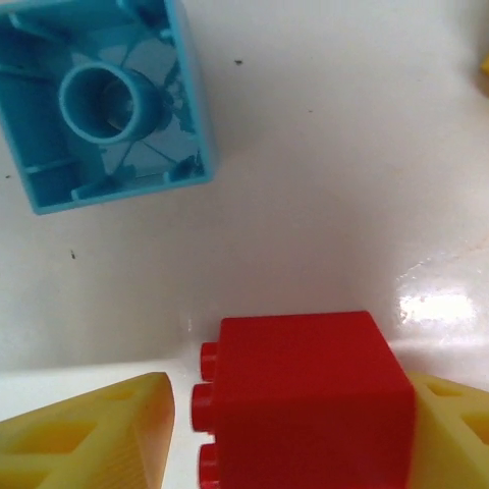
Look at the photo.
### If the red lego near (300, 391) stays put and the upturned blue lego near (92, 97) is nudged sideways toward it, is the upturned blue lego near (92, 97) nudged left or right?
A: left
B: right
B

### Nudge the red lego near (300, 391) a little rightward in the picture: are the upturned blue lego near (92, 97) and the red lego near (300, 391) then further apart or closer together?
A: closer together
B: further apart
B

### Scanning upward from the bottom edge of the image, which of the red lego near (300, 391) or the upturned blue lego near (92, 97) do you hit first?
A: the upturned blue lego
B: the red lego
B

